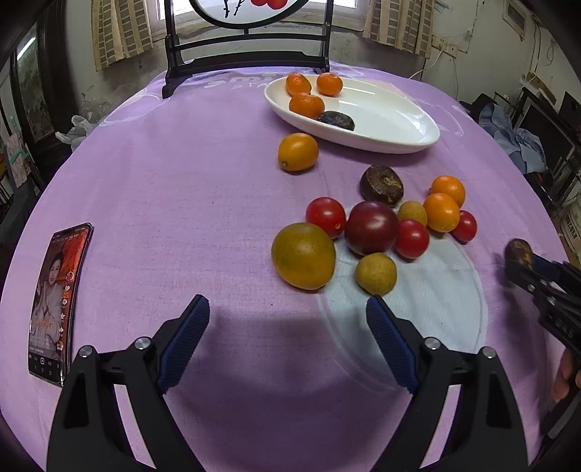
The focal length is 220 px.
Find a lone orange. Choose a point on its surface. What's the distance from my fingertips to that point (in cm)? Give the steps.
Where the fingertips would meet: pixel (286, 297), depth ≈ 13.1 cm
Lone orange: pixel (298, 151), depth ≈ 18.7 cm
Ahead = object depth − fingertip depth = 18.7 − 13.1 = 5.6 cm
Right of the fingertips ≈ 1.0 cm
Down from the fingertips ≈ -11.2 cm
Straight-line distance = √(ahead² + right² + down²) = √(5.6² + 1.0² + (-11.2)²) = 12.6 cm
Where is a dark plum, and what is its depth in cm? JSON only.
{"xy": [370, 228], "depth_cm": 13.5}
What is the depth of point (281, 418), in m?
0.096
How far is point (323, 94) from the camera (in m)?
0.324
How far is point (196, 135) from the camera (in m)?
0.241
